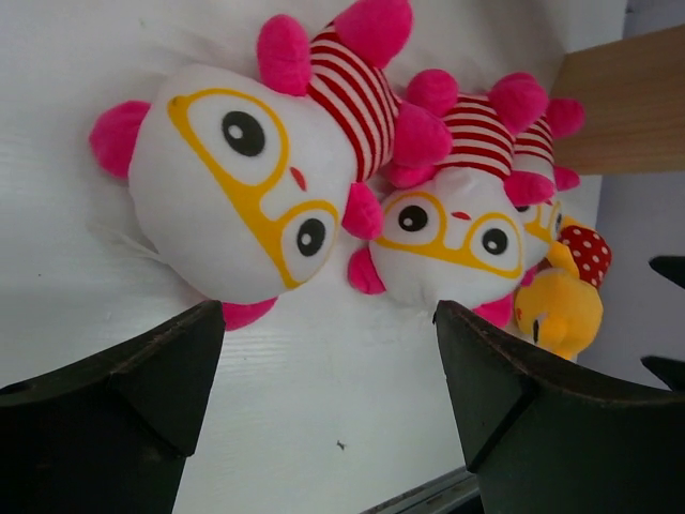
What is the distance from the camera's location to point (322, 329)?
0.322m

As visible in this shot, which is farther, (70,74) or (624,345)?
(624,345)

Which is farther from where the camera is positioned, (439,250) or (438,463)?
(438,463)

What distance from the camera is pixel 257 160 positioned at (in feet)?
0.635

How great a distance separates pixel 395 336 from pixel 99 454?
0.319 metres

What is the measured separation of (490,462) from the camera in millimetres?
99

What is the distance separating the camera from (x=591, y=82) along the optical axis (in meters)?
0.500

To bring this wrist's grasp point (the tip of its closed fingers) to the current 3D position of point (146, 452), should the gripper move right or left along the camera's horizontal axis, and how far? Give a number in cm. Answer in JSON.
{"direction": "left", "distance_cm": 3.9}

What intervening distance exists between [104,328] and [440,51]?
0.352 metres

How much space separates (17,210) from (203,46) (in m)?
0.132

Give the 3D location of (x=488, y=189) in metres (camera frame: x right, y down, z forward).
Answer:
(0.106, -0.055, 0.310)

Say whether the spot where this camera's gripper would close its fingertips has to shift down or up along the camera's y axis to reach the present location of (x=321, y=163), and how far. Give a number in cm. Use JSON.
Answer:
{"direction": "up", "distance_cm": 6.8}

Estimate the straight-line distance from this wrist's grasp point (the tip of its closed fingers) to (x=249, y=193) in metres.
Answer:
0.074

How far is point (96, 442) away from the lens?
0.250ft

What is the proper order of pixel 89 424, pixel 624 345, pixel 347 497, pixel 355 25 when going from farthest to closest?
1. pixel 624 345
2. pixel 347 497
3. pixel 355 25
4. pixel 89 424

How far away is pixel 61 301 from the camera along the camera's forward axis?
8.11 inches

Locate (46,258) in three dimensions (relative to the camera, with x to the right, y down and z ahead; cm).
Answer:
(-14.4, -0.2, 20.0)

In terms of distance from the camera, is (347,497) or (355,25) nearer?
(355,25)

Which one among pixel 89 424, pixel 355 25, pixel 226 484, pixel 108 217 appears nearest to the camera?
pixel 89 424

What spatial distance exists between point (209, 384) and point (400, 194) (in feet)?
0.725

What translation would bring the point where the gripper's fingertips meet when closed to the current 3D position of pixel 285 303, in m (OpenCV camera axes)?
(-0.037, 0.012, 0.146)

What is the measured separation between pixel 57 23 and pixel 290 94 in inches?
4.39

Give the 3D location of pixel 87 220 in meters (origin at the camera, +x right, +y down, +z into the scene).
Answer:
(-0.131, -0.022, 0.210)

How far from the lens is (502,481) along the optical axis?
3.60 inches

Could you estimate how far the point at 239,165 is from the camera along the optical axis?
0.188 metres

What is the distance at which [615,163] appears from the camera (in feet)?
1.397

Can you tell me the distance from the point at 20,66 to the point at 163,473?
0.192m
